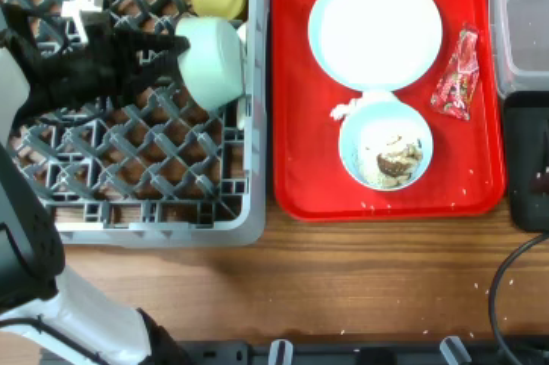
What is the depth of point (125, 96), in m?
0.775
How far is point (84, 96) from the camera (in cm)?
74.5
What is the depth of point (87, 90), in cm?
74.1
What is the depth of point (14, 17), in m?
0.745
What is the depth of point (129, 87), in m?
0.754
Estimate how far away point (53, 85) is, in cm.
72.5
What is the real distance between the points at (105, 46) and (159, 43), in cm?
6.7
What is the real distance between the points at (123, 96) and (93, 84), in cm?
4.1
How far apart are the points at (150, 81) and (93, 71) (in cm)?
6.7
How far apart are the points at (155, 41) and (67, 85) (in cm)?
10.8
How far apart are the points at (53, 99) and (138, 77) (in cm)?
9.1
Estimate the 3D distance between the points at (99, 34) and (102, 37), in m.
0.004
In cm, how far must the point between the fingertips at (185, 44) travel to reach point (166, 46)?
2.2
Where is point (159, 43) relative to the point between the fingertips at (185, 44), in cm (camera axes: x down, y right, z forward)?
0.0, -2.6, -1.6
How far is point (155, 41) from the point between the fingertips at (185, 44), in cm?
3.5
